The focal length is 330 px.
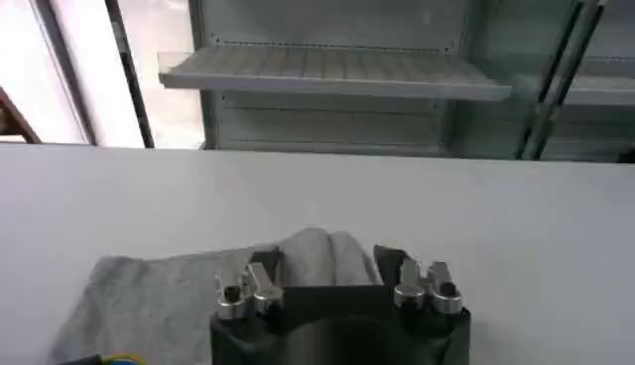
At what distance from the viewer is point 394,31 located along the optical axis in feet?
3.461

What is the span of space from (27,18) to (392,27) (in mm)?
1490

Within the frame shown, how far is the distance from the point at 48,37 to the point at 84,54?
0.134 m

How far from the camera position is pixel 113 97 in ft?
5.001

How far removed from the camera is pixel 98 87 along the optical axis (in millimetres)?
1500

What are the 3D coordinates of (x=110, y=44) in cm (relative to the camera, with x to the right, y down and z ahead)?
(-89.7, -61.4, 138.2)

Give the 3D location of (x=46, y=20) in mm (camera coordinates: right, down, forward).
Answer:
(-1126, -688, 1332)

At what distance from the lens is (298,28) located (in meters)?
1.065

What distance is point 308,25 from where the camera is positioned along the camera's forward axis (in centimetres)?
106.4

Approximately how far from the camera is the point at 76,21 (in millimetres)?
1339

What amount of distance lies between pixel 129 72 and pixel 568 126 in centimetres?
137.6

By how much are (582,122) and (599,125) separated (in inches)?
2.63

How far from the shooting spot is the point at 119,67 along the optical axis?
56.72 inches

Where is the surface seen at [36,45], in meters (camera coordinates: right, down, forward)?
(-1.240, -0.623, 1.415)

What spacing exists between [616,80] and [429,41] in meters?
0.511

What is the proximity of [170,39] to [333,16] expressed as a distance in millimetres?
515

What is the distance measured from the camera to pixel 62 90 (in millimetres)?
1532

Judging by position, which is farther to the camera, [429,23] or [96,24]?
[96,24]

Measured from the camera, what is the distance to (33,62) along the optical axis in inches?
57.65
